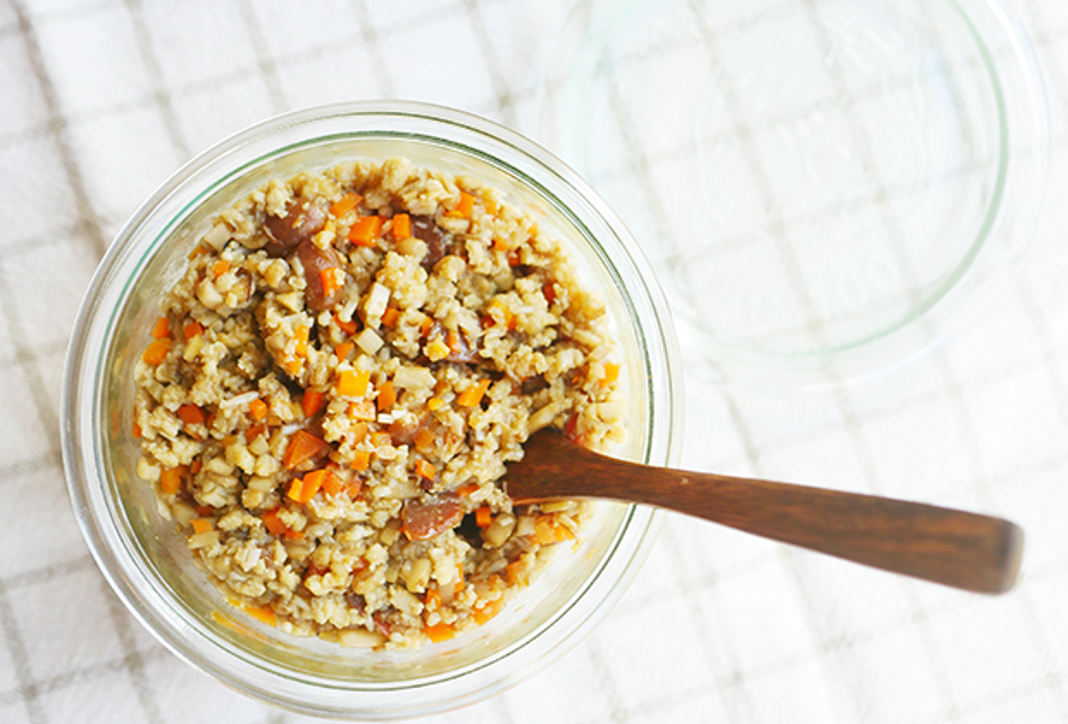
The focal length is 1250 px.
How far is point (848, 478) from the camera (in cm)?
28.5
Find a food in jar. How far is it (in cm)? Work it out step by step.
Pixel: (371, 400)
Edges: (285, 628), (453, 176)
Apparent size = √((453 - 285)² + (628 - 176)²) = 482 px
Physical size ≈ 8.8 cm
Depth = focal length · physical size / apparent size = 1250 · 8.8 / 482 = 22.8 cm
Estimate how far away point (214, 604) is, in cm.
24.2
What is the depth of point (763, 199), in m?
0.294
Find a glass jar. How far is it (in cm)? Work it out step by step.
Pixel: (166, 552)
Edges: (186, 661), (538, 149)
Apparent size = √((538 - 186)² + (661 - 149)²) = 621 px
Physical size ≈ 12.0 cm
Depth = focal length · physical size / apparent size = 1250 · 12.0 / 621 = 24.2 cm
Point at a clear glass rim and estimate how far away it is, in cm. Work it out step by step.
Pixel: (109, 516)
Edges: (73, 500), (672, 350)
Apparent size = √((672 - 73)² + (500 - 350)²) = 617 px
Physical size ≈ 11.8 cm
Depth = focal length · physical size / apparent size = 1250 · 11.8 / 617 = 23.9 cm
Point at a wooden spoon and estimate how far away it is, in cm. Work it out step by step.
Pixel: (784, 512)
Edges: (510, 466), (1017, 559)
Apparent size = √((1017 - 510)² + (559 - 466)²) = 515 px
Physical size ≈ 8.1 cm
Depth = focal length · physical size / apparent size = 1250 · 8.1 / 515 = 19.7 cm
